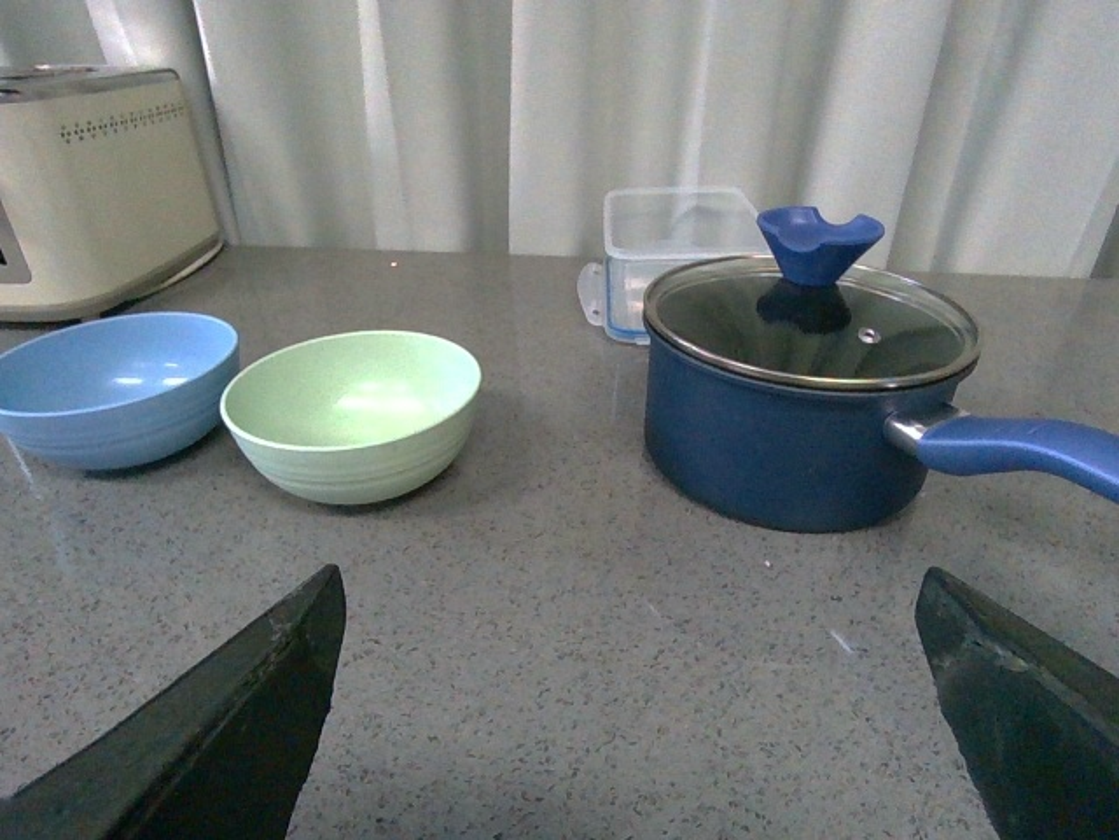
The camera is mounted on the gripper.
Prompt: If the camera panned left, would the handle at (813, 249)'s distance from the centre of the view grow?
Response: yes

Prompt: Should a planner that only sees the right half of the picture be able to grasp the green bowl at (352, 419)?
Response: no

